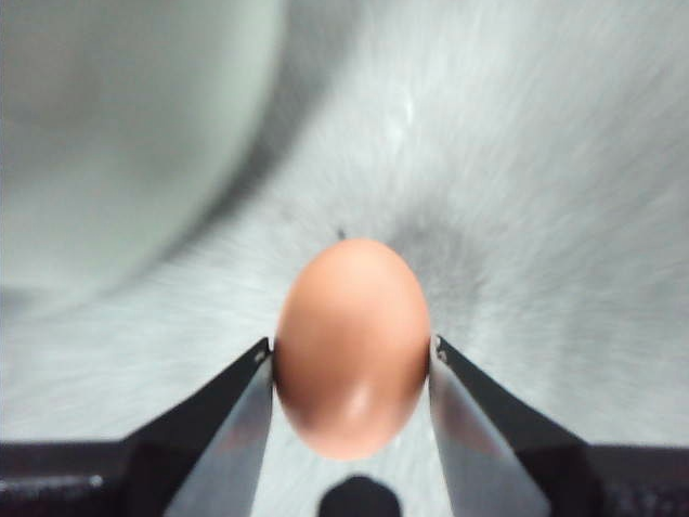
The range from the camera to the surface at [310, 206] is 20.1 centimetres.
The surface at [410, 275] lies at roughly 12.7 centimetres from the camera.
The distance between the lens and the surface at [211, 307] is 20.3 centimetres.
